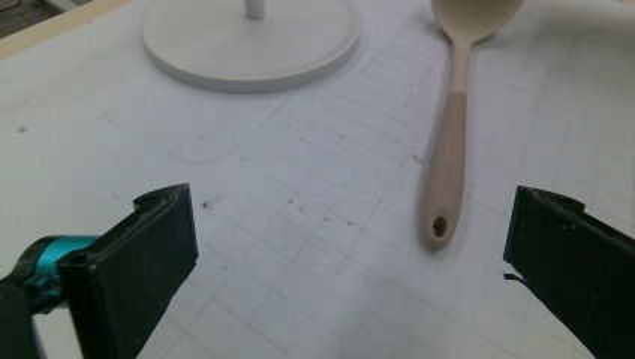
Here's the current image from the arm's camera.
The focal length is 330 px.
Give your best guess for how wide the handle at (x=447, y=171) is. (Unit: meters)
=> My estimate is 0.021 meters.
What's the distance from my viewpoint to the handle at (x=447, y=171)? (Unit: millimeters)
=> Somewhere near 205 millimeters.
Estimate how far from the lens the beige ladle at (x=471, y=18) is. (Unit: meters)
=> I'd estimate 0.320 meters.
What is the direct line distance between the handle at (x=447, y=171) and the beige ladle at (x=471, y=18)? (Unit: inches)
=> approx 8.1 inches
